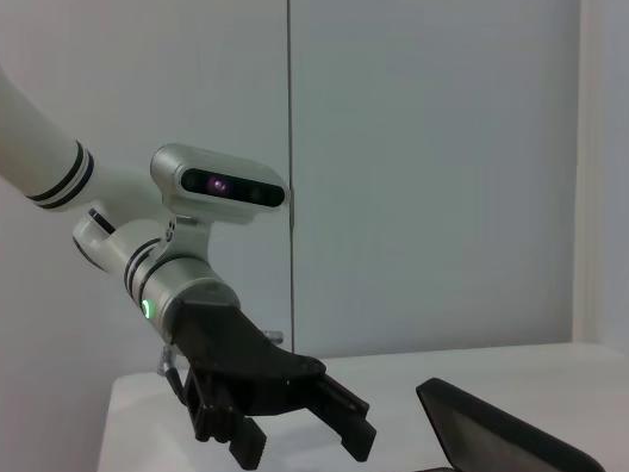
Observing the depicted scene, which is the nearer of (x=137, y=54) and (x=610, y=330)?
(x=137, y=54)

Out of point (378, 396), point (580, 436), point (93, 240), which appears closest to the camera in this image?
point (93, 240)

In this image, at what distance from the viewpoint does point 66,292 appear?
0.746 meters

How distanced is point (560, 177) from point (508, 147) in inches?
3.14

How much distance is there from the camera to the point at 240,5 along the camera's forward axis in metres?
0.746

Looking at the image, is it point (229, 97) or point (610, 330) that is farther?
point (610, 330)

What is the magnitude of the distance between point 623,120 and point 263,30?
0.408 metres

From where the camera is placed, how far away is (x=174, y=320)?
45.6cm

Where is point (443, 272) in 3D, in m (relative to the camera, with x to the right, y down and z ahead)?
(0.153, 0.043, 0.852)

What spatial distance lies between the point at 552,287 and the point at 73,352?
561mm

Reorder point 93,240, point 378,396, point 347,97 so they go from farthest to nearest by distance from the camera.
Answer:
1. point 347,97
2. point 378,396
3. point 93,240

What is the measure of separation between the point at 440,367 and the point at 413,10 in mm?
393

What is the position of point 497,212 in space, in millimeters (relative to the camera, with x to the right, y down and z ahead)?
(217, -28, 856)

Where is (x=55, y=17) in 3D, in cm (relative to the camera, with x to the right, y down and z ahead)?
(-25.2, -21.3, 70.7)

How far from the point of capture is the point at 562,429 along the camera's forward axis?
2.019ft

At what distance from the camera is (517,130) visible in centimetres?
84.7

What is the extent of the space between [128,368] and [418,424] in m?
0.322

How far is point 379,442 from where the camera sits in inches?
23.20

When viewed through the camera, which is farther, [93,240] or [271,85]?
[271,85]

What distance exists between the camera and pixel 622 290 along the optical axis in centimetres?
82.7

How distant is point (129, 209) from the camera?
1.733ft

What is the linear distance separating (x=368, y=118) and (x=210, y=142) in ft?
0.582

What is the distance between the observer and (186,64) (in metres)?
0.742
